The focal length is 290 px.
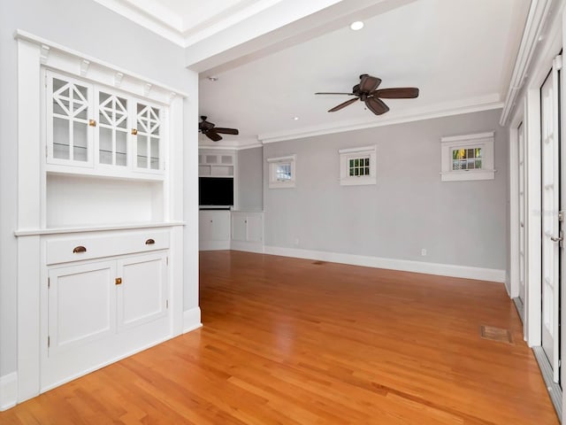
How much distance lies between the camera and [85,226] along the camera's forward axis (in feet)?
7.09

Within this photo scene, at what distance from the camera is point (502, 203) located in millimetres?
4539

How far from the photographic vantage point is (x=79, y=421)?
1.63 meters

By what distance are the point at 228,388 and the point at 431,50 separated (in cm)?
372

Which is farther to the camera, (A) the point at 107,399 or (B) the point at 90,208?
(B) the point at 90,208

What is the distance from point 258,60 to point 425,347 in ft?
11.2

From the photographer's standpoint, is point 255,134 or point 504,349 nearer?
point 504,349

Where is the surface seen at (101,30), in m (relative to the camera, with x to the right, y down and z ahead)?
(-1.36, -1.36, 2.19)

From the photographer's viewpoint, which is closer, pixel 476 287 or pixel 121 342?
pixel 121 342

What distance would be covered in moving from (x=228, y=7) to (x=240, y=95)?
2161 millimetres

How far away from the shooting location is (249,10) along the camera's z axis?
7.69 feet

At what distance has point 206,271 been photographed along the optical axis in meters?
5.38

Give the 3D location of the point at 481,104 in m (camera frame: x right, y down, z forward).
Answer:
(3.10, -1.69, 4.57)

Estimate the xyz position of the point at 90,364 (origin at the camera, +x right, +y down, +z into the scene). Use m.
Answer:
(-1.40, 1.10, 2.13)

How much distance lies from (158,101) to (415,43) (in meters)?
2.63

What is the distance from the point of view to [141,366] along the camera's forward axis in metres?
2.21

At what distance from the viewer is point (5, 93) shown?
1.72 metres

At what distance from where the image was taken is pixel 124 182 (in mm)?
2641

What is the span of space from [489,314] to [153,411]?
3.40 m

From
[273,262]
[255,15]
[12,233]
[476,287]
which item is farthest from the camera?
[273,262]

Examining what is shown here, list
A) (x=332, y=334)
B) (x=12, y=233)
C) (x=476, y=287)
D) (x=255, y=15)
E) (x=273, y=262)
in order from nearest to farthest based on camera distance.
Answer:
1. (x=12, y=233)
2. (x=255, y=15)
3. (x=332, y=334)
4. (x=476, y=287)
5. (x=273, y=262)

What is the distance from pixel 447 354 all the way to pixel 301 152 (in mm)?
5077

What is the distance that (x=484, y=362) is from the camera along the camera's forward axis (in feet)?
7.38
